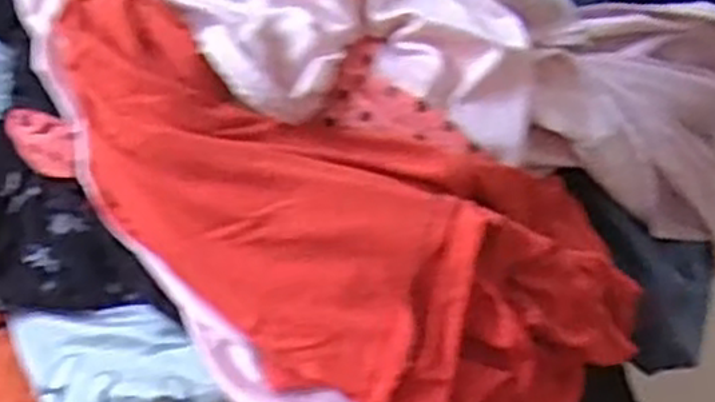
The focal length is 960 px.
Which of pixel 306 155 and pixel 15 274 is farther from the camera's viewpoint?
pixel 15 274

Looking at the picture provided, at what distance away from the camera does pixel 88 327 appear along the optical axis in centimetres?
61.1

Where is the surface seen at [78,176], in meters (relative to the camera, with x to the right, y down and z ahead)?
(-0.178, -0.015, 0.614)

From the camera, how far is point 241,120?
1.892ft

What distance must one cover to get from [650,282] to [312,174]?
279 millimetres

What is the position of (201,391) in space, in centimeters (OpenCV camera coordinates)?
(-9.3, 11.4, 57.1)

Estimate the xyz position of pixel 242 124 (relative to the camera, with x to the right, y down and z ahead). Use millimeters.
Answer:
(-68, -45, 574)

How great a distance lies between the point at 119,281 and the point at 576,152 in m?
0.306

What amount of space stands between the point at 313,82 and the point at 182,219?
0.113 meters

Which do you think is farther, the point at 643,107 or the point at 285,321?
the point at 643,107

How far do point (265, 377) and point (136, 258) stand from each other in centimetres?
10.8

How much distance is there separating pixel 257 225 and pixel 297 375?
0.091 metres

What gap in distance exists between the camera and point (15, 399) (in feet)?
1.969

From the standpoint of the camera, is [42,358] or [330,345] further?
[42,358]

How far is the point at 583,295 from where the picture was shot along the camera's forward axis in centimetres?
59.6

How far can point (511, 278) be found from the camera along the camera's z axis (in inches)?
22.67

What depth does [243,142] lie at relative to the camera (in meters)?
0.558

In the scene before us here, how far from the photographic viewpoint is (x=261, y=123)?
577 millimetres

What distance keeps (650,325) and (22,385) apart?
0.433 metres

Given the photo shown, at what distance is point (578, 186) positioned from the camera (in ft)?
2.195

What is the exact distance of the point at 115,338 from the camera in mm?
601
